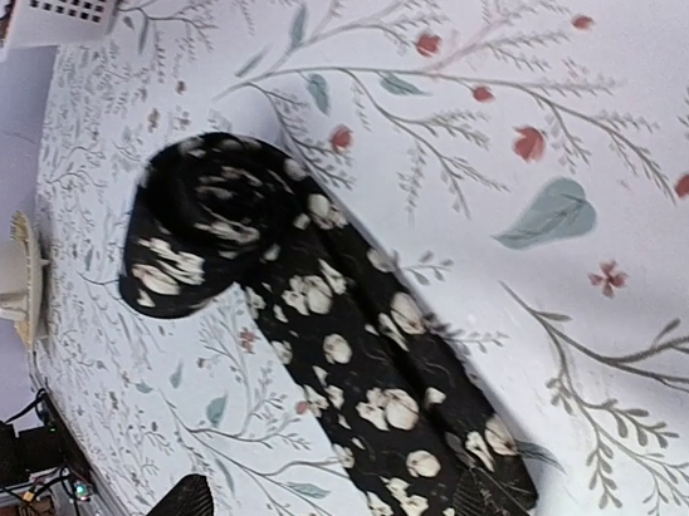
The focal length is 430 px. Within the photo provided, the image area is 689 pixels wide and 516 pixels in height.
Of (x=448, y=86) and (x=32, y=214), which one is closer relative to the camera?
(x=448, y=86)

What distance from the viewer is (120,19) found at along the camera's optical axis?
32.8cm

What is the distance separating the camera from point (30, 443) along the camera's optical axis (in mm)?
431

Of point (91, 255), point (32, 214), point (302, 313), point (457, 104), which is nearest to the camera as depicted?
point (457, 104)

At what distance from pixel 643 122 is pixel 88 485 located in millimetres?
604

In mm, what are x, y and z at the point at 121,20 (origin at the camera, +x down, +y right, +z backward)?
(-227, -208, -326)

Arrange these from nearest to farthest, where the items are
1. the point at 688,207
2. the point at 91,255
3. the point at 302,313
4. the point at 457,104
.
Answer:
the point at 688,207, the point at 457,104, the point at 302,313, the point at 91,255

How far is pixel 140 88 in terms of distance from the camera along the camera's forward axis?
29.0 centimetres

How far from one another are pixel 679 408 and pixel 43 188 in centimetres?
66.3

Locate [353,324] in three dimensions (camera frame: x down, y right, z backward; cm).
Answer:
(2.5, 0.4, -16.0)

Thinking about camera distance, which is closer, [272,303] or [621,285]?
[621,285]

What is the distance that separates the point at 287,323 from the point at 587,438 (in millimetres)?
129

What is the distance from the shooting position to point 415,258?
0.508 feet

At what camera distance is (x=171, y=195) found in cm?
14.8

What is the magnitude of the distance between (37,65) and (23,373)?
535 millimetres

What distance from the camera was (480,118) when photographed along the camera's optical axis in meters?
0.137

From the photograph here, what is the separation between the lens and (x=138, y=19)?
300 mm

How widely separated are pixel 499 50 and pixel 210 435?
25.2 centimetres

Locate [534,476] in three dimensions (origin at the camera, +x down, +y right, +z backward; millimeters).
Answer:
(75, 67, -126)

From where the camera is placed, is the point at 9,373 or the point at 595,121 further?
the point at 9,373

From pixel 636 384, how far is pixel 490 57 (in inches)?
4.63

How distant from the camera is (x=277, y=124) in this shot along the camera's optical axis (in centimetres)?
19.6

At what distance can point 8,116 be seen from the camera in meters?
0.498
